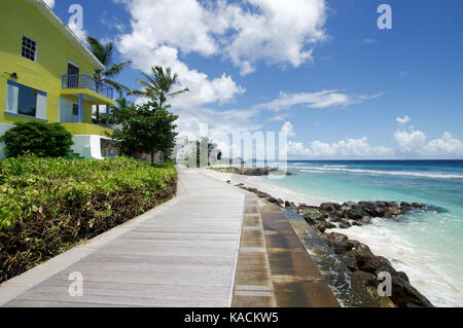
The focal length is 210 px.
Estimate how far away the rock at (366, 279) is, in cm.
320.9
